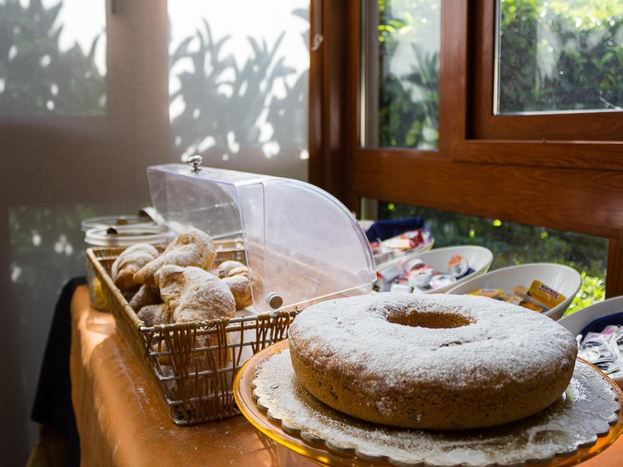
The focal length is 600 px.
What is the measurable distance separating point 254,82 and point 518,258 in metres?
1.04

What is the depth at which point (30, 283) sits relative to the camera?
1813mm

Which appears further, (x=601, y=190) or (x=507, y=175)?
(x=507, y=175)

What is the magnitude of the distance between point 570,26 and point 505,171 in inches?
13.2

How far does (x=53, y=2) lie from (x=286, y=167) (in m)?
0.84

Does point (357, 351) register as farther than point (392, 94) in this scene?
No

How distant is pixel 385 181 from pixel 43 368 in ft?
3.67

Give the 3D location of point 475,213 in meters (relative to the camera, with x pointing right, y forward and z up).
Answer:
(0.41, 1.50, 0.05)

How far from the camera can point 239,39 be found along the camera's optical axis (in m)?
1.95

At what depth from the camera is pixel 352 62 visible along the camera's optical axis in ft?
6.63

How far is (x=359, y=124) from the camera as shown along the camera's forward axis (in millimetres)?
2024

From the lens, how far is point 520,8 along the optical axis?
137 centimetres

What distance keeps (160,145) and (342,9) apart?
77 centimetres

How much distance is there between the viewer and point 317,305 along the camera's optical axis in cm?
67

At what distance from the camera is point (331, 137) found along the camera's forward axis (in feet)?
6.77

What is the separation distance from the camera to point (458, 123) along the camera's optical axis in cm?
153

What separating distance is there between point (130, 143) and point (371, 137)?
2.56 feet

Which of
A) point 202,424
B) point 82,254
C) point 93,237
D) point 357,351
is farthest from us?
point 82,254

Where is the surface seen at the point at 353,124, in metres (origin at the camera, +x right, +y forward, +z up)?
(0.14, 2.04, 0.37)

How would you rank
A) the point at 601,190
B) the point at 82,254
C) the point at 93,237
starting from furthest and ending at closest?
the point at 82,254, the point at 93,237, the point at 601,190

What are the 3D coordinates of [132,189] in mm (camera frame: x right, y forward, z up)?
(-555, 1872, 136)

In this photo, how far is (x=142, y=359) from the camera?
871mm

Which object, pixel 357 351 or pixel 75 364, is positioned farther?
pixel 75 364
